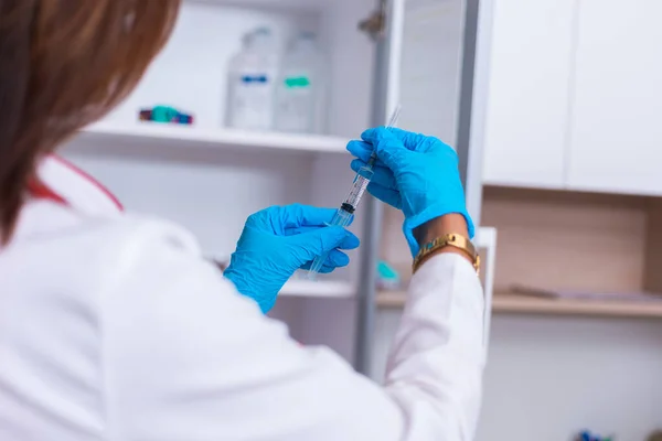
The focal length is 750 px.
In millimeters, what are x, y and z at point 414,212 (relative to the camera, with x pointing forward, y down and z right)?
(919, -10, 103)

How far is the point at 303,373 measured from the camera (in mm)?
545

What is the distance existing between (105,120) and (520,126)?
817 mm

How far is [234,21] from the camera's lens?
5.73 feet

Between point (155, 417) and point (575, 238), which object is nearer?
point (155, 417)

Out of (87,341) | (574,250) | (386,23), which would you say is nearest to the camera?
(87,341)

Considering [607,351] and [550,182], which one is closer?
[550,182]

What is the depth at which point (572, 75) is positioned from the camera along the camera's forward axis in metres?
1.55

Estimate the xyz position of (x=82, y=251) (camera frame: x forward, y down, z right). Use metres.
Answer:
(0.49, 0.02, -0.16)

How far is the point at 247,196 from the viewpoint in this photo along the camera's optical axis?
175 centimetres

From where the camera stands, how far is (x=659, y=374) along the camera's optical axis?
206 centimetres

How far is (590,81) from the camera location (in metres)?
1.56

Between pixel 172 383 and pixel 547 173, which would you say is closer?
pixel 172 383

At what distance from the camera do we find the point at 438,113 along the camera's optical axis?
129 cm

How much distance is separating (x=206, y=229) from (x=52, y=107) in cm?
123

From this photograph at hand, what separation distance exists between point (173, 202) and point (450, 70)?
77 centimetres

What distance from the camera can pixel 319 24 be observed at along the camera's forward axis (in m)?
1.78

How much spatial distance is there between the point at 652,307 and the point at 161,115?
1.18 meters

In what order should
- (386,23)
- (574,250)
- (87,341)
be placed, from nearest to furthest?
(87,341), (386,23), (574,250)

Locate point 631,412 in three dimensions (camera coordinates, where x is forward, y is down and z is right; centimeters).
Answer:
(203, 52, 82)

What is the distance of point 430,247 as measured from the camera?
81 centimetres

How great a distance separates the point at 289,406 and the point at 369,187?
0.59 meters

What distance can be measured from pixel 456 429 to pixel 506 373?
53.9 inches
